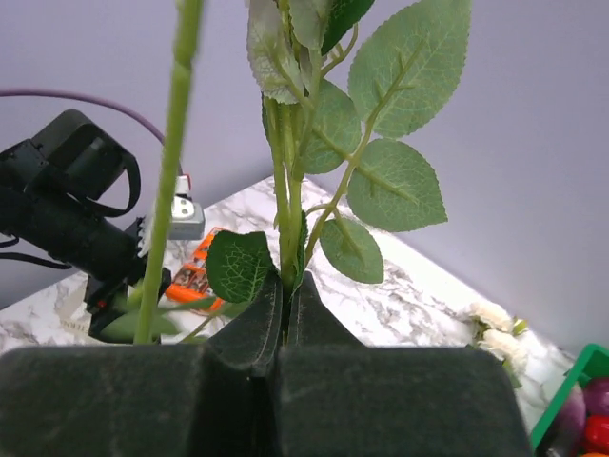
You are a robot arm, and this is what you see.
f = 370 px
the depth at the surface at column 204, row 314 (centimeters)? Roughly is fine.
64 centimeters
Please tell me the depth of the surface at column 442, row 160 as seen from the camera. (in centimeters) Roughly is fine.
64 centimeters
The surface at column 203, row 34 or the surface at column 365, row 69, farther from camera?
The surface at column 203, row 34
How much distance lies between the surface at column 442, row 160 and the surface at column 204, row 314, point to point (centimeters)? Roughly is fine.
49 centimeters
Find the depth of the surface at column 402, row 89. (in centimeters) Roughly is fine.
12 centimeters
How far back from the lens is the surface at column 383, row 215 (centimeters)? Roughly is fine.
13 centimeters
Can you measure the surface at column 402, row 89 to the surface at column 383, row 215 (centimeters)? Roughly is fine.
4 centimeters
